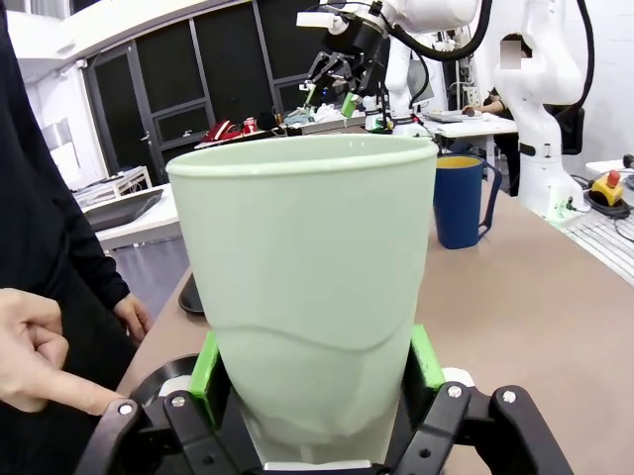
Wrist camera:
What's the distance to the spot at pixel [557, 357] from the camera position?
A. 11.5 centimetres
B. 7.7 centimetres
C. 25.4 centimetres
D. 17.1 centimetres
C. 25.4 centimetres
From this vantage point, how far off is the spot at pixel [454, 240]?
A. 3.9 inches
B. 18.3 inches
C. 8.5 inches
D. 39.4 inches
B. 18.3 inches
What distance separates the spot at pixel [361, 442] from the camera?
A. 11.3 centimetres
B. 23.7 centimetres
A. 11.3 centimetres
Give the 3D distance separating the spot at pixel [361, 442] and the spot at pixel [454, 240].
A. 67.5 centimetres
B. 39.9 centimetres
B. 39.9 centimetres
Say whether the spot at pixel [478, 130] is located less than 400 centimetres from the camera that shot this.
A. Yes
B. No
A. Yes
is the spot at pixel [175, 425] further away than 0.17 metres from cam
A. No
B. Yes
A. No
